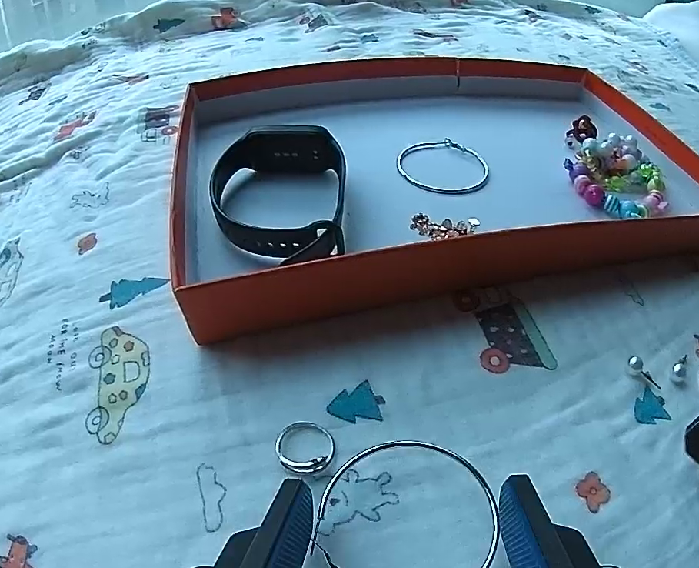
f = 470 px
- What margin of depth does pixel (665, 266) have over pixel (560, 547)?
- 12.6cm
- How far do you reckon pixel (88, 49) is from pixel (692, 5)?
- 83.3cm
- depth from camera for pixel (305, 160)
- 23.4cm
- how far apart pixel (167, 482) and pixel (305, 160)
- 16.3cm
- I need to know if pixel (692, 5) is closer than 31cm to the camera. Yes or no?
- No
